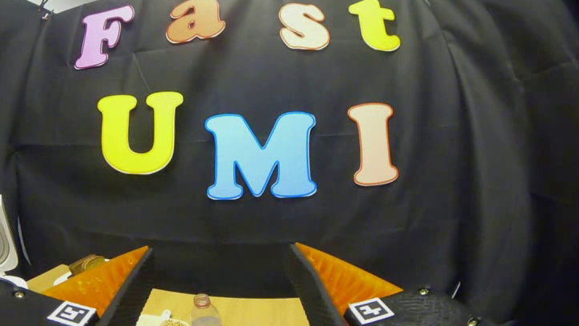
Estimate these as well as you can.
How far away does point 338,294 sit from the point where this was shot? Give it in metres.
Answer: 0.099 m
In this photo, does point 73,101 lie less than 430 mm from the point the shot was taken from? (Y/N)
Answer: N
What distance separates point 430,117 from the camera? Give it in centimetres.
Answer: 81.9 cm
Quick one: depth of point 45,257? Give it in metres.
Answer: 0.630 m
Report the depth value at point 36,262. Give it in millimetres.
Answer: 608 mm
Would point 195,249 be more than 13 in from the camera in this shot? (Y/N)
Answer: Y
